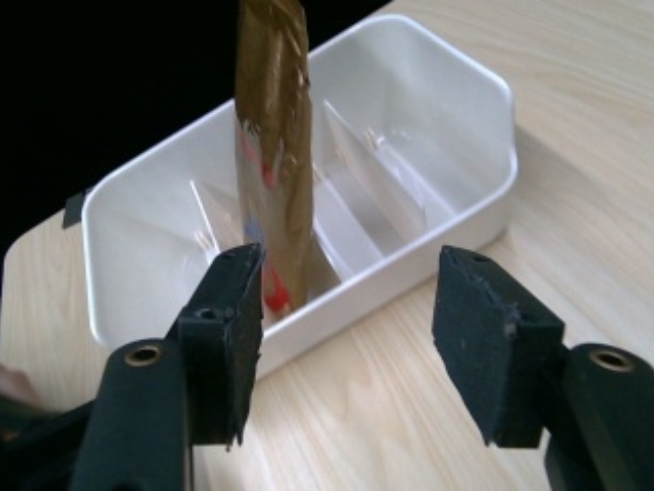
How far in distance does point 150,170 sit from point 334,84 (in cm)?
13.7

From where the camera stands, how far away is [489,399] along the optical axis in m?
0.08

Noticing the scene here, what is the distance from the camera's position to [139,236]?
0.31 m

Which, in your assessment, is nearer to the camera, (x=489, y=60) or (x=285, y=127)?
(x=285, y=127)

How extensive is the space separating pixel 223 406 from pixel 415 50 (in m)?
0.26

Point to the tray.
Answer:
(475, 195)

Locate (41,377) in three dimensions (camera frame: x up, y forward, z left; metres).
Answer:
(-0.102, 0.330, 0.220)

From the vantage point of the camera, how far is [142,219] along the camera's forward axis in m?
0.31

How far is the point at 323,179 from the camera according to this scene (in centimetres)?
34.5

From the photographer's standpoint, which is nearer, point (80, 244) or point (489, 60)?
point (489, 60)

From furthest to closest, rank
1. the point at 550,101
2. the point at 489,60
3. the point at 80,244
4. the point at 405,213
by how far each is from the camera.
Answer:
1. the point at 80,244
2. the point at 489,60
3. the point at 550,101
4. the point at 405,213

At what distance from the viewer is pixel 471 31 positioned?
402 millimetres

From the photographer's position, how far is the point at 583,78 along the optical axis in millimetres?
326

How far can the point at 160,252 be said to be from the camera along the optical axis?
32.0 cm

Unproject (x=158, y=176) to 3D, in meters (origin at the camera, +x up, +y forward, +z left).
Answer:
(0.046, 0.294, 0.114)

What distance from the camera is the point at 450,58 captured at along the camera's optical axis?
244 millimetres

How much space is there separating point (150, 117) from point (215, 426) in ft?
3.58

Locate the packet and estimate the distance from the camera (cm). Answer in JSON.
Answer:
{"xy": [276, 123], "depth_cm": 19.3}

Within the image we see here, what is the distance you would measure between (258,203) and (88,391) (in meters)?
0.20
